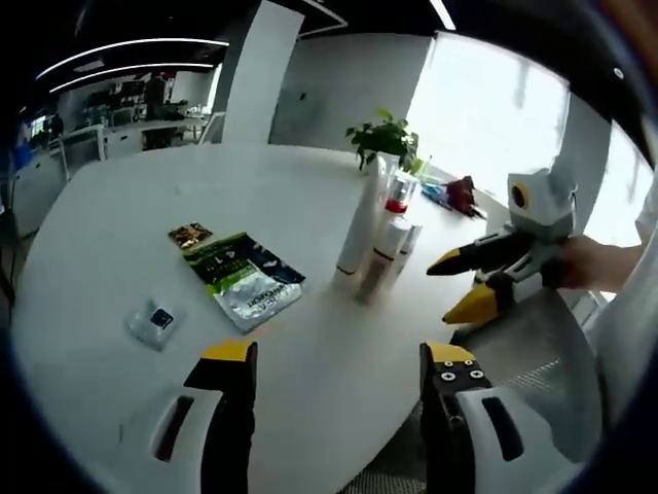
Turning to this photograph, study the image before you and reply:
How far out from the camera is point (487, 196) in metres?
1.817

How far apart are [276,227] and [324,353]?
252 mm

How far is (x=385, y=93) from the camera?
218.3 cm

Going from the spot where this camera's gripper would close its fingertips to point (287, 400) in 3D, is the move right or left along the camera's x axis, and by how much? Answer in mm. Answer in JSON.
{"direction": "left", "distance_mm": 39}

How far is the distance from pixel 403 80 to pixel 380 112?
1.801 metres

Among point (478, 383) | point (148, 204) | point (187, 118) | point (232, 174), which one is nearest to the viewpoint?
point (478, 383)

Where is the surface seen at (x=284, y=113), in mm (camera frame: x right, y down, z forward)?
(-832, -2247, 3133)

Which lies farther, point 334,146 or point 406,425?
point 334,146

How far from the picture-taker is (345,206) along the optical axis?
0.574 metres

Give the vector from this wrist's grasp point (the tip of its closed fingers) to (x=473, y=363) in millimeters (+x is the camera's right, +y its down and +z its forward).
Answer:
(69, 5, -48)

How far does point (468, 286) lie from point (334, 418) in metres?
0.395

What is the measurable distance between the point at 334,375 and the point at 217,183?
1.705 ft

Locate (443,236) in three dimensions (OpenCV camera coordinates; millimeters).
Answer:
(345, -32, 620)

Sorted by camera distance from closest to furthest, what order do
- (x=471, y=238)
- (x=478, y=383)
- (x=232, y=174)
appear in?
(x=478, y=383)
(x=232, y=174)
(x=471, y=238)

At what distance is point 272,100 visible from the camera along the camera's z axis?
242.6cm

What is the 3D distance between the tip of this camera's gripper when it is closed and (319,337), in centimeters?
11.6

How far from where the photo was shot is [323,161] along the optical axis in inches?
41.34

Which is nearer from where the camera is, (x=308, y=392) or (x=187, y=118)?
(x=308, y=392)

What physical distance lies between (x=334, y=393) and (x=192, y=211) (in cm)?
39.4

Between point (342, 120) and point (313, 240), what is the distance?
283.8 cm

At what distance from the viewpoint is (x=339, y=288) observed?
30.3 cm

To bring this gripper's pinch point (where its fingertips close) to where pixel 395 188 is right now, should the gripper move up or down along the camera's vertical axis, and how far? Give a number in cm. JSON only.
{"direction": "up", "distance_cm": 12.4}

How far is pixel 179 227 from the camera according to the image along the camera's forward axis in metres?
0.307

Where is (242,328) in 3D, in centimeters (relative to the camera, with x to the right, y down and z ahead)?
(-9.7, 8.7, 20.5)

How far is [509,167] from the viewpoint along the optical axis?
1611 millimetres

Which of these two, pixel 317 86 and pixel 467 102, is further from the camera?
pixel 317 86

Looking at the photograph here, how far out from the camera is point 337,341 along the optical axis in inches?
9.01
